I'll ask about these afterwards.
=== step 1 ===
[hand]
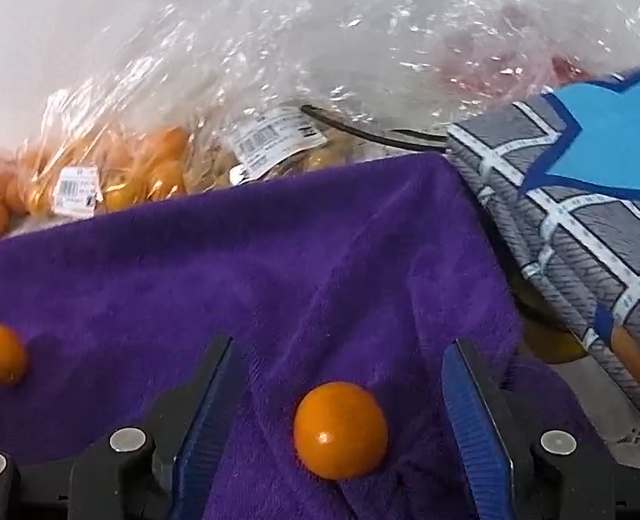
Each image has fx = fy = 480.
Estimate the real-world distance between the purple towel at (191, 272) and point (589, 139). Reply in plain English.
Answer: About 8.4 inches, straight-line.
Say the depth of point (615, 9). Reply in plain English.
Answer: About 11.3 inches.
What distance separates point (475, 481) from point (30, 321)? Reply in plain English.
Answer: 10.7 inches or so.
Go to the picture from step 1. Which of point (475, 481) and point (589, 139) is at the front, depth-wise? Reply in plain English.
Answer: Looks like point (475, 481).
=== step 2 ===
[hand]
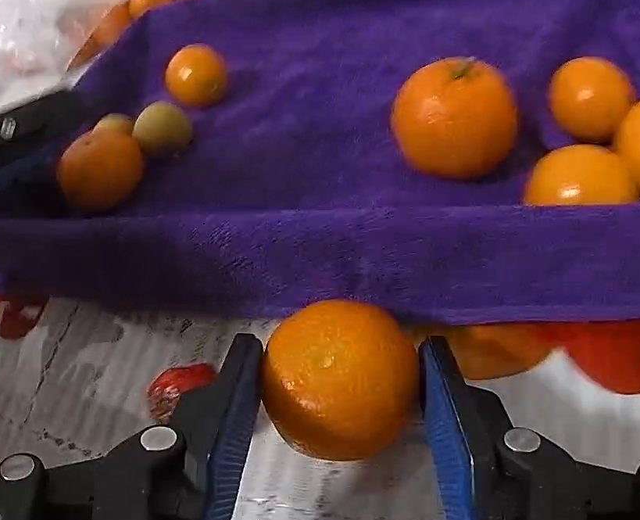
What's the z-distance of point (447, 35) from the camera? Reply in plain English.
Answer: Somewhere near 8.7 inches.
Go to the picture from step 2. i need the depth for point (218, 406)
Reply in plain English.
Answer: 3.6 inches.
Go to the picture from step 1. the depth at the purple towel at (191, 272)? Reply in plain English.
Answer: Around 10.0 inches.
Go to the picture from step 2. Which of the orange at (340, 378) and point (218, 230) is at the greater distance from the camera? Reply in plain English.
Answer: Point (218, 230) lies farther out.
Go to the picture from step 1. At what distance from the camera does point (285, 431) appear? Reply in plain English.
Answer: That's 6.7 inches.
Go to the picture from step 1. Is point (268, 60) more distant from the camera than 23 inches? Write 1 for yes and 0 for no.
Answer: 0
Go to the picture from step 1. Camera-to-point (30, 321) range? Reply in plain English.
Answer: 10.1 inches from the camera.
